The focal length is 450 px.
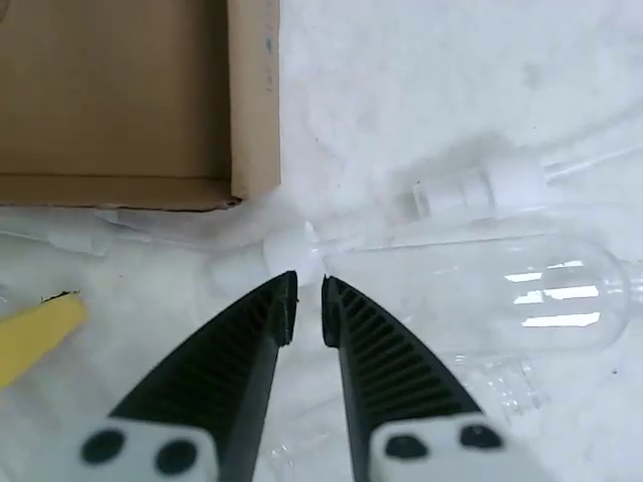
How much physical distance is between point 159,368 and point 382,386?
4.7 cm

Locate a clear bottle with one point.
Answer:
(492, 295)

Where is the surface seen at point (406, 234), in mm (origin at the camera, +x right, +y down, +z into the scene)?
(31, -3, 185)

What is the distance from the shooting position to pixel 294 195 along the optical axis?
0.611 feet

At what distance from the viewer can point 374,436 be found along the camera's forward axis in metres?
0.079

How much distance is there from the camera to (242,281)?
17.6 cm

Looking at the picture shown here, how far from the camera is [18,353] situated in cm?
15.4

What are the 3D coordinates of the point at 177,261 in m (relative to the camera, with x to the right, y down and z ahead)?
(-0.066, 0.009, 0.194)

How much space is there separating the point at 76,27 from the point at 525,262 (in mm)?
200

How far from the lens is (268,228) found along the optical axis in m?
0.189

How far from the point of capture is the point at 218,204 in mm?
132

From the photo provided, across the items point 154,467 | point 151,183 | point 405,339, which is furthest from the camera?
point 151,183

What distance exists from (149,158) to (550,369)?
186 millimetres

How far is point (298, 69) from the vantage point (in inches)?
7.00

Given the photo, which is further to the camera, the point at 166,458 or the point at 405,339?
the point at 405,339

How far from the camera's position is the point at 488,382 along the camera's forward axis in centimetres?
19.2

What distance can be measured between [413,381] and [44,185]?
0.149 m

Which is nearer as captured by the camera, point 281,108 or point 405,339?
point 405,339
